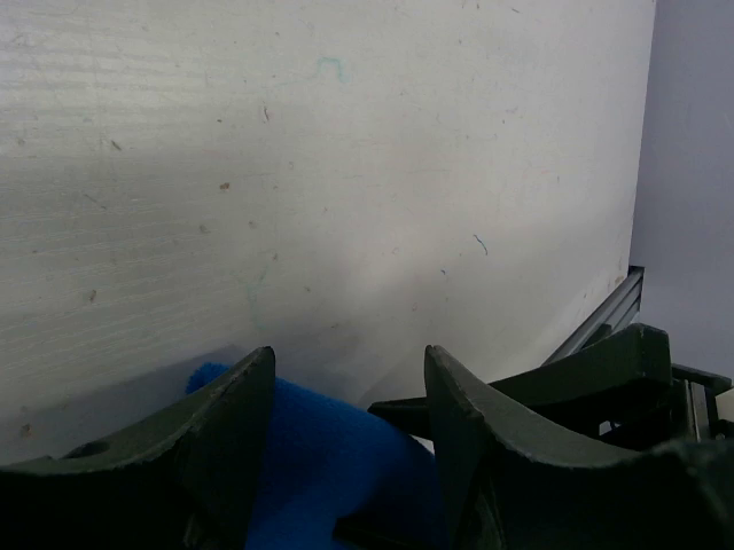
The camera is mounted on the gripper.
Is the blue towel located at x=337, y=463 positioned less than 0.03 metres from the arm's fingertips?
no
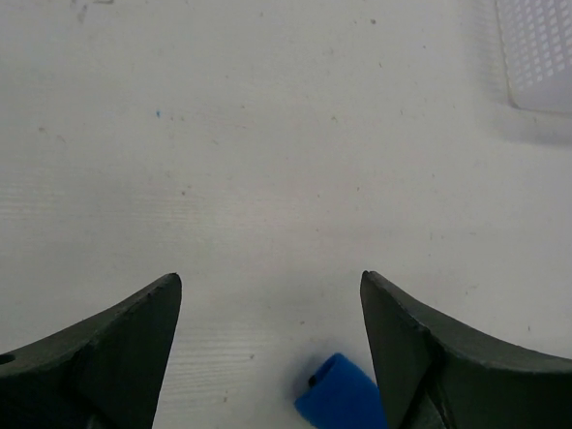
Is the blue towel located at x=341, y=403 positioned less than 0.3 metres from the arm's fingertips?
yes
